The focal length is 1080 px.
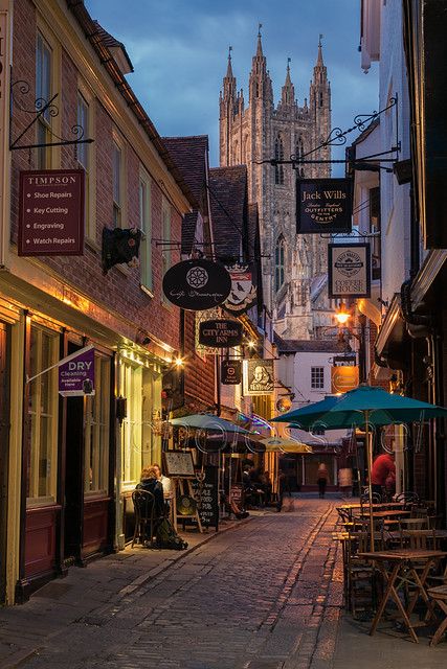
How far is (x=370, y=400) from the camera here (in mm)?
10766

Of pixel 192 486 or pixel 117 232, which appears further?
pixel 192 486

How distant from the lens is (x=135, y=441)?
59.5 ft

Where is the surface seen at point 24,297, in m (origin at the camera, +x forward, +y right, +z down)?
(10.93, -2.01, -0.38)

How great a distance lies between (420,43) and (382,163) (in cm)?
1669

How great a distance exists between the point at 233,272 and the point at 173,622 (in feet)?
55.5

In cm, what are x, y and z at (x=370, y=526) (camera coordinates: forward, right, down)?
(1118, 152, 199)

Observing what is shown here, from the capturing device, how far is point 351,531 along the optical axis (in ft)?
39.2

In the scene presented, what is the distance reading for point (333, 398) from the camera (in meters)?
11.5

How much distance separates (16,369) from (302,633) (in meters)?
3.81

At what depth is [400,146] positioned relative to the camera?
16703 millimetres

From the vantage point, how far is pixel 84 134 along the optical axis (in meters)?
13.8

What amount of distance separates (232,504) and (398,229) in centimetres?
1136

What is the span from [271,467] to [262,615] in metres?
40.0

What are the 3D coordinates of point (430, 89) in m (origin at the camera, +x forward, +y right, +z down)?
(5.63, 1.08, -1.28)

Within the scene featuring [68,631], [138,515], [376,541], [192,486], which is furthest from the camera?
[192,486]

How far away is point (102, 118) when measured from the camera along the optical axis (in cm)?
1478

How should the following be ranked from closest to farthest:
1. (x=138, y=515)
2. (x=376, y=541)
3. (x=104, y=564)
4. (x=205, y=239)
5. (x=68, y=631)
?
(x=68, y=631)
(x=376, y=541)
(x=104, y=564)
(x=138, y=515)
(x=205, y=239)

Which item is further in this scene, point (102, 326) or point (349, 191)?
point (349, 191)

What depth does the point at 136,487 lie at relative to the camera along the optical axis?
16500 millimetres

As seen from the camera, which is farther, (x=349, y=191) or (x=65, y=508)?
(x=349, y=191)

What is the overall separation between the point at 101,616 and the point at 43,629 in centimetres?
103

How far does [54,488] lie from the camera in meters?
12.5
